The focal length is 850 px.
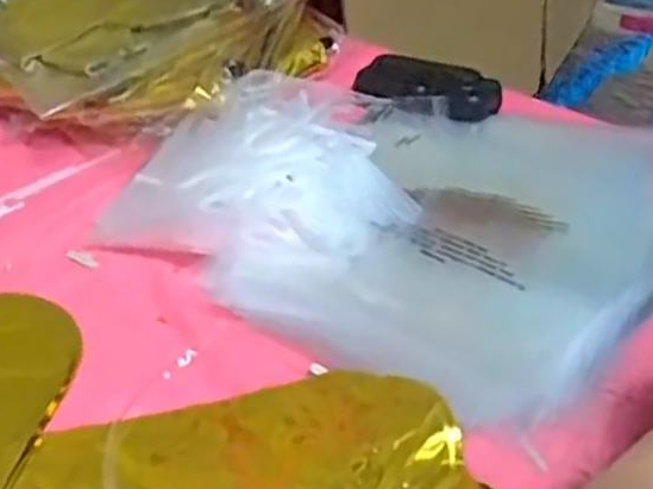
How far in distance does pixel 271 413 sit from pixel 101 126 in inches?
10.66

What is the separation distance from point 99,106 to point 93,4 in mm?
178

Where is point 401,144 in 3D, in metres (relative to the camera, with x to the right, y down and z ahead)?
(0.051, -0.068, 0.577)

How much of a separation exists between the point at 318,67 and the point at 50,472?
0.360 metres

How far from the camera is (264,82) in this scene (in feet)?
1.671

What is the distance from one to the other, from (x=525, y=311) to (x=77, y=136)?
35.7cm

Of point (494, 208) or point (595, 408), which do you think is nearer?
point (595, 408)

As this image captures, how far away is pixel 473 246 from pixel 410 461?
135mm

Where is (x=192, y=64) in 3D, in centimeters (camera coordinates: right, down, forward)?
(-9.7, -13.1, 62.2)

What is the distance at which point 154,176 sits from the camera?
53.1cm

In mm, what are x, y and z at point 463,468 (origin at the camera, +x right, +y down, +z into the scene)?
(63, 103, 396)

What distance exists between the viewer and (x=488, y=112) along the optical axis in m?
0.601

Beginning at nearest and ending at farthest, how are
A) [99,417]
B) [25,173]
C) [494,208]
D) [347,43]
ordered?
[99,417] → [494,208] → [25,173] → [347,43]

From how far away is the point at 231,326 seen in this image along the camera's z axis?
492 millimetres

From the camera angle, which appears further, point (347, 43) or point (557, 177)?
point (347, 43)

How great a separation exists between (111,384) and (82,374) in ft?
0.060

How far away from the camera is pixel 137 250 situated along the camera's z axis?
0.535 metres

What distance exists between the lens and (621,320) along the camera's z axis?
439mm

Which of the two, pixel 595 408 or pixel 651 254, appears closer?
pixel 595 408

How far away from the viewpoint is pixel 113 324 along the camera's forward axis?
0.502 metres

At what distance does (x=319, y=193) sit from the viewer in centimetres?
51.1

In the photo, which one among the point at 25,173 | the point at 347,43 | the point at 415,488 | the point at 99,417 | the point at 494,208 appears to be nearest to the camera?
the point at 415,488

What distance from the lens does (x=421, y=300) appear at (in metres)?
0.447
